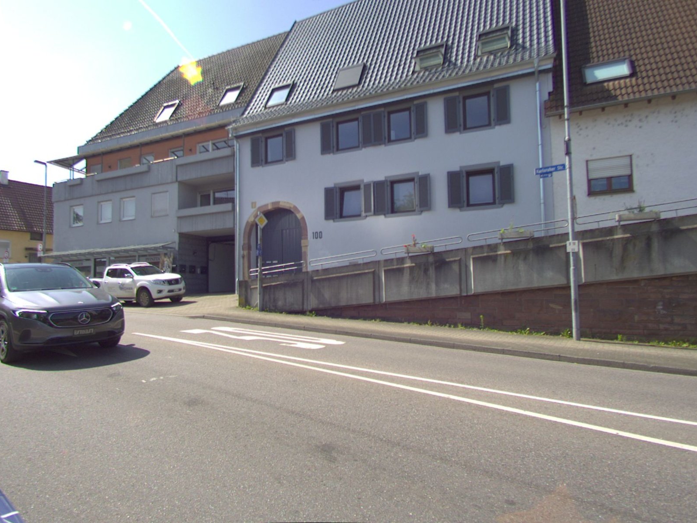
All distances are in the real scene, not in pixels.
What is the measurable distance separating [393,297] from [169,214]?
48.1ft

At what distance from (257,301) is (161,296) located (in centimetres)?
506

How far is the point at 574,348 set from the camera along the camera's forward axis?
30.0 feet

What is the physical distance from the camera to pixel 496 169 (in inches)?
622

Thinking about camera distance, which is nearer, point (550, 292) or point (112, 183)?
point (550, 292)

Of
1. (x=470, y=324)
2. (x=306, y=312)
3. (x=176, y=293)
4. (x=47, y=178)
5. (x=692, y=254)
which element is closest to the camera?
(x=692, y=254)

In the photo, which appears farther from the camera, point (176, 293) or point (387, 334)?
point (176, 293)

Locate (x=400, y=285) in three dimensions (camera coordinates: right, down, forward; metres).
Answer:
(1.49, 0.66, 12.59)

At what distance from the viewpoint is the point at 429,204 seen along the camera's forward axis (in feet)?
53.9

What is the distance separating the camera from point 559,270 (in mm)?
10824

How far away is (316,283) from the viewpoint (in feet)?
45.3

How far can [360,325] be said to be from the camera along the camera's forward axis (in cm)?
1244

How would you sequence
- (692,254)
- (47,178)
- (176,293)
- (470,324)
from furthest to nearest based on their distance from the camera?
1. (47,178)
2. (176,293)
3. (470,324)
4. (692,254)

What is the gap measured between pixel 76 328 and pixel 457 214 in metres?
12.7

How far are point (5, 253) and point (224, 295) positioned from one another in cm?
2037

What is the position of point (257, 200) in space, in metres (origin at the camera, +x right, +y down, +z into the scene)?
(-4.19, -2.73, 19.77)

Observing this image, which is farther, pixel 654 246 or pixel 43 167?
pixel 43 167

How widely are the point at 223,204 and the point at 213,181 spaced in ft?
11.3

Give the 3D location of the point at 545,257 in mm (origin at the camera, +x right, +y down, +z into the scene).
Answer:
(4793, -100, 10996)

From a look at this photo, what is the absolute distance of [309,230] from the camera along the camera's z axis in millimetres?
18551

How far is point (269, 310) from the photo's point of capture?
47.8ft

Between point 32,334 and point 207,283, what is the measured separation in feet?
55.8

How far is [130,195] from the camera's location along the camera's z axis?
76.5ft
